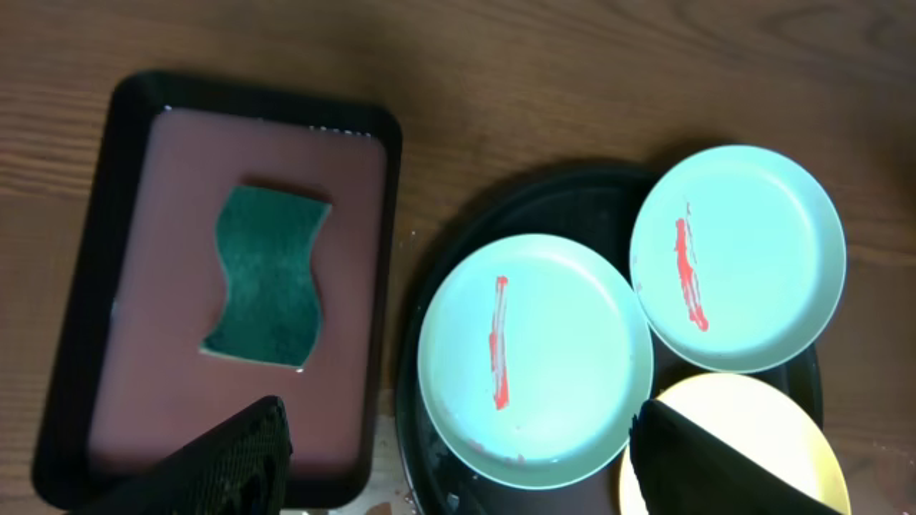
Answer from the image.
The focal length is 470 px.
<question>Based on the image, should the gripper go left or right to retreat from the green sponge?</question>
<answer>right</answer>
<question>What horizontal direction, left or right, takes the green sponge to the tray seen at <580, 205> in this picture?</question>
<answer>right</answer>
<question>In this photo, would you say the tray seen at <580, 205> is down or up from the green sponge?</question>
<answer>up</answer>
<question>Left or right: which way does the green sponge travel to reach the plate seen at <536, 352> in this shot?</question>
<answer>right</answer>
<question>Ignoring horizontal offset, is the plate seen at <536, 352> down or up from the tray seen at <580, 205> in the frame?</question>
<answer>down</answer>
